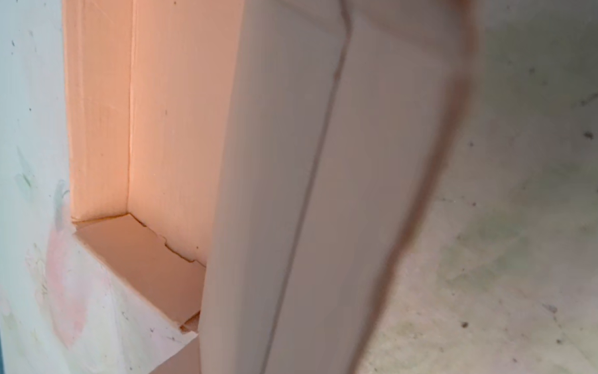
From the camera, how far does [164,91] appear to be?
254 mm

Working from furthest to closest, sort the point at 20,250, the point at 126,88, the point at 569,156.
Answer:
the point at 20,250 → the point at 126,88 → the point at 569,156

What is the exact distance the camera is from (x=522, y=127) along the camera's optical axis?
0.491ft

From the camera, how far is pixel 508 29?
150 mm

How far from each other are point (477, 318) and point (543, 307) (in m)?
0.02

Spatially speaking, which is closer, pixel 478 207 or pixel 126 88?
pixel 478 207

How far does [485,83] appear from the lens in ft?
0.51

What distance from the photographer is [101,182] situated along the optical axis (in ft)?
0.90

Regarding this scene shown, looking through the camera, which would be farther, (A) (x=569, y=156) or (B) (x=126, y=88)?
(B) (x=126, y=88)

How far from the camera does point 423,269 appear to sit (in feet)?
0.57

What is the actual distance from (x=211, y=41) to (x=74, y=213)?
5.17 inches

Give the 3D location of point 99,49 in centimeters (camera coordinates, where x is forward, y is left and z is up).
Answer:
(25.0, 10.7, 6.7)

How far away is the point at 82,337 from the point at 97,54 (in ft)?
0.88

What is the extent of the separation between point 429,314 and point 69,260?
0.33 metres

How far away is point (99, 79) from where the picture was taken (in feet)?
0.83

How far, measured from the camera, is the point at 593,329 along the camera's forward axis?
143mm

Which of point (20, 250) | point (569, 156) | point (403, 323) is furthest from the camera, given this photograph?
point (20, 250)

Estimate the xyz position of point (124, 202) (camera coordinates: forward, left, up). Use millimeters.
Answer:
(291, 115, -11)

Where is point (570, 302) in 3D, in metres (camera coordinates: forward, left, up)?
(0.146, -0.086, -0.035)

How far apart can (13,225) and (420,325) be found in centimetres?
44.5

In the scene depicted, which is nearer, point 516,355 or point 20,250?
point 516,355

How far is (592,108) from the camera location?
0.454 ft

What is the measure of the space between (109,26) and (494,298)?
223mm
